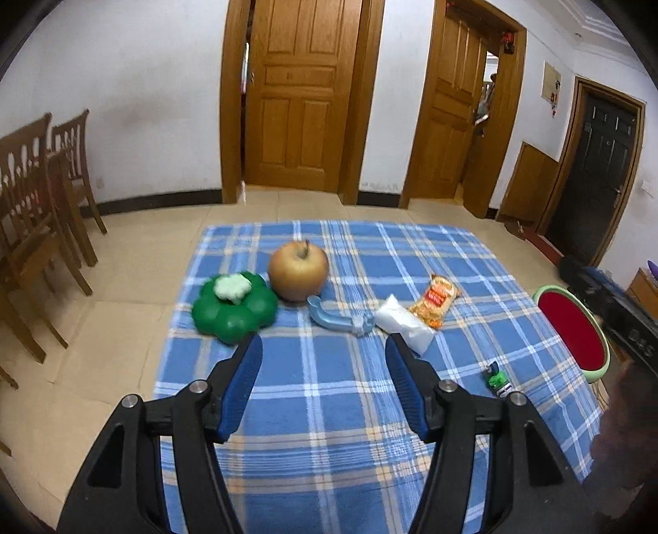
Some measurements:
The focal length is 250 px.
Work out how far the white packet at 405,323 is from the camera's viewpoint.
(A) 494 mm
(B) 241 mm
(B)
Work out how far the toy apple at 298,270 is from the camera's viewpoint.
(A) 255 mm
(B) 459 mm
(A)
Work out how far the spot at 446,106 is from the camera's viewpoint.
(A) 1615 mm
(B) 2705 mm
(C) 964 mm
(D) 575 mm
(A)
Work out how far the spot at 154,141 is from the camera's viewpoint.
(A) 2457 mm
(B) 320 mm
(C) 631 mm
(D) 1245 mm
(D)
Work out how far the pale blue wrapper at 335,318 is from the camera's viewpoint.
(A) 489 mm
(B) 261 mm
(B)
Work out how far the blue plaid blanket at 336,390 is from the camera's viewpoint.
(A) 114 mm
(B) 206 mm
(B)
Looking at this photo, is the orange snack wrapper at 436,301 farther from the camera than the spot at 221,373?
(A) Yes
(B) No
(A)
